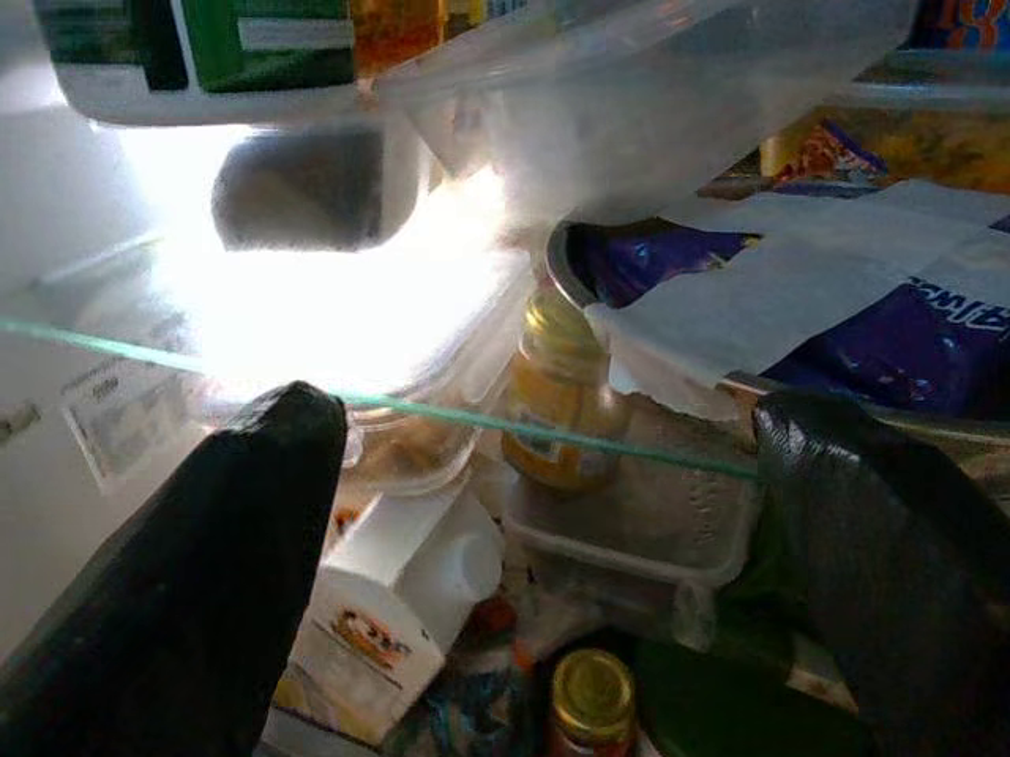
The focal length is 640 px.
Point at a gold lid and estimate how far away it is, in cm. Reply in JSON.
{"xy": [594, 685], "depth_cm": 27.6}
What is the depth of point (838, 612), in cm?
7.8
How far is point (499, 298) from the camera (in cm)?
29.8
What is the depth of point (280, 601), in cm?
7.4
